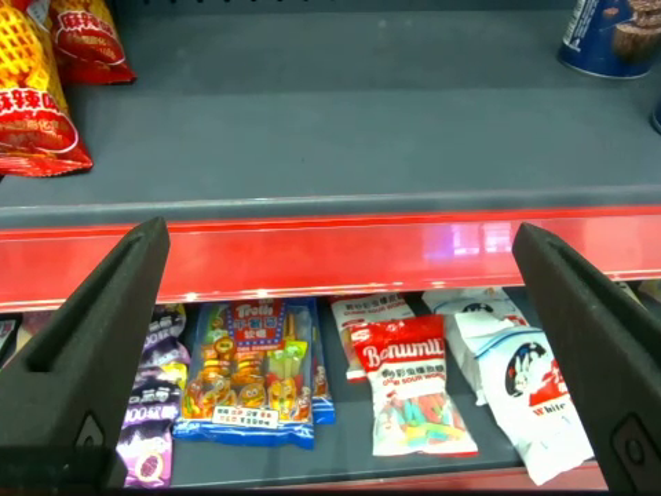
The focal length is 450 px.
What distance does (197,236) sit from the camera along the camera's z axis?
194 millimetres

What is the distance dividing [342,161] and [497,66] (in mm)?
176

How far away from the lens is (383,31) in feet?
1.232

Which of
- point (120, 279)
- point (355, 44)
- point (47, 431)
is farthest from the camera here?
point (355, 44)

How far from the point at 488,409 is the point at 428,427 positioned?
0.079 meters

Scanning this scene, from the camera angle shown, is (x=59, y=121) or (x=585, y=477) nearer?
(x=59, y=121)

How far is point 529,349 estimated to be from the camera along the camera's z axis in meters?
0.522

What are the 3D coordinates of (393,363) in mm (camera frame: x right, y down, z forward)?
(74, 137, 535)

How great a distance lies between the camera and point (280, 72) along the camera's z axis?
1.023 ft

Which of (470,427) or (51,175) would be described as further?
(470,427)

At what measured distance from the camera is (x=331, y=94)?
289 mm

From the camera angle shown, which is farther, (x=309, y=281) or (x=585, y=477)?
(x=585, y=477)

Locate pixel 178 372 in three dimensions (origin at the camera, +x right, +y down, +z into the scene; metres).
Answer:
(-0.180, 0.148, 0.524)

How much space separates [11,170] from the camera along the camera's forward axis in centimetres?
21.4

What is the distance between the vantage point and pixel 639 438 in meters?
0.084

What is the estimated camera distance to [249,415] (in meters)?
0.477

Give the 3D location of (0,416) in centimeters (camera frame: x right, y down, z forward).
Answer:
(-4.9, 2.5, 6.4)

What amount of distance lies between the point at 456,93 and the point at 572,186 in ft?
0.367

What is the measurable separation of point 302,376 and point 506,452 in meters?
0.238

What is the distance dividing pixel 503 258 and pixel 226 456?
38.6 centimetres

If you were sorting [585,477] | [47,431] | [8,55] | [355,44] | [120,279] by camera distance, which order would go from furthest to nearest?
1. [585,477]
2. [355,44]
3. [8,55]
4. [120,279]
5. [47,431]

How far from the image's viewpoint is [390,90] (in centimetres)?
29.6

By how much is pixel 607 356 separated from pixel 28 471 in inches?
4.12
